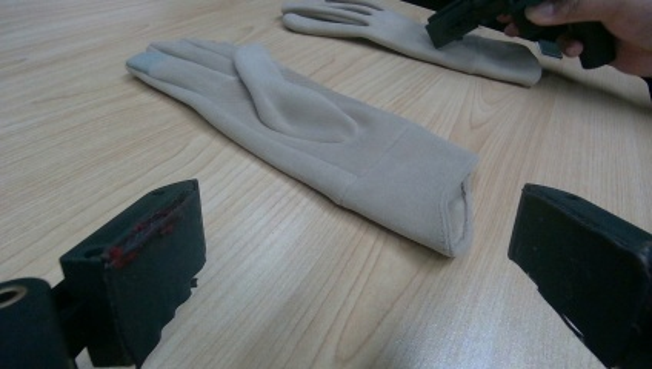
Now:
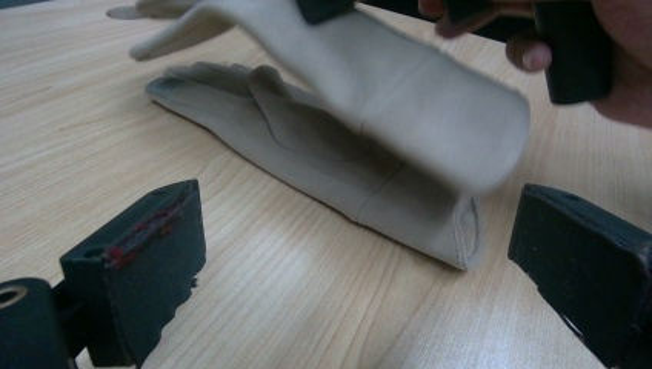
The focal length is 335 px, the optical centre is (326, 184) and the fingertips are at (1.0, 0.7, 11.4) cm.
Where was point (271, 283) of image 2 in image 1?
[248, 266]
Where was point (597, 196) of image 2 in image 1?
[590, 185]
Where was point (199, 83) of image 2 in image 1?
[183, 60]
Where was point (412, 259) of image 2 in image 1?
[398, 244]
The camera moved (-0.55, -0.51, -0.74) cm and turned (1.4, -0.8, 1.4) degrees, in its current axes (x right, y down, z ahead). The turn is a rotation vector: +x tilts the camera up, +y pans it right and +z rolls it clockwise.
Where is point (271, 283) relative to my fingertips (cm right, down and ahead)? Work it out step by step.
In image 1: (248, 266)
Lens distortion: small
With the camera's turn undone = (248, 266) rotated by (-1.4, 0.8, -1.4) degrees = (255, 276)
Shift in x = 255 - 271 = -16 px
Pixels from centre = 255 - 326 = -71 px
Depth = (focal length × move right - pixels from centre × move ahead) / shift = (335 × (-0.55) - (-71) × (-0.74)) / (-16) = (-184.25 - 52.54) / (-16) = -236.79 / (-16) = 14.8 cm
Right of the camera = (x - centre x) × depth / focal length = (271 - 326) × 14.8 / 335 = -2.4 cm
Down from the camera = (y - centre y) × depth / focal length = (283 - 184) × 14.8 / 335 = 4.4 cm
Offset = (right, down, depth) - fingertips = (-2.4, 4.4, 14.8) - (1.0, 0.7, 11.4) = (-3.4, 3.7, 3.4) cm
Would the fingertips close on that exact spot? no
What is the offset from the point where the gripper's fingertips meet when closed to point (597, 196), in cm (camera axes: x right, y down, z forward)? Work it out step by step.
In image 1: (590, 185)
Lens distortion: small
With the camera's turn undone = (590, 185) rotated by (-1.4, 0.8, -1.4) degrees = (598, 187)
Shift in y = 187 - 196 = -9 px, too small to triangulate
Estimated depth ≈ 21.0 cm
Right of the camera ≈ 17.2 cm
Down from the camera ≈ 0.7 cm
Offset = (right, down, depth) - fingertips = (17.2, 0.7, 21.0) - (1.0, 0.7, 11.4) = (16.2, 0.0, 9.6) cm
Would the fingertips close on that exact spot? no
